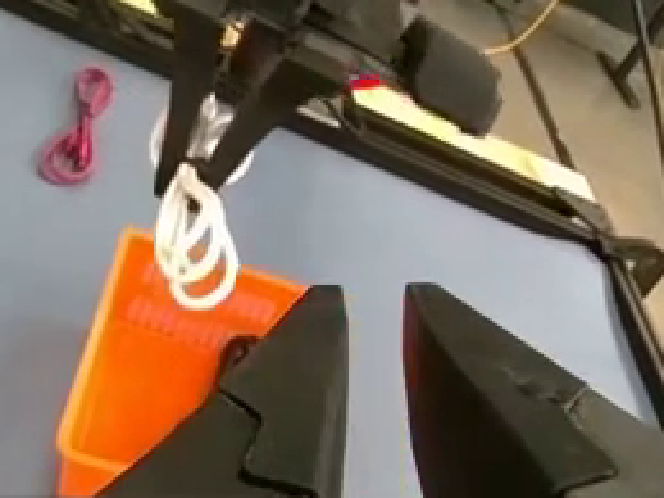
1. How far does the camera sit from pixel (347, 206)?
0.66 meters.
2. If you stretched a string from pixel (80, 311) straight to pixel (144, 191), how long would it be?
0.13 meters.
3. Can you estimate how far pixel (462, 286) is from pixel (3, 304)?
0.34 meters.
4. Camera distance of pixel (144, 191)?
0.56 meters.
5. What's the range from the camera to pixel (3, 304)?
0.44 meters.
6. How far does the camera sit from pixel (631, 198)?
3.20 meters.
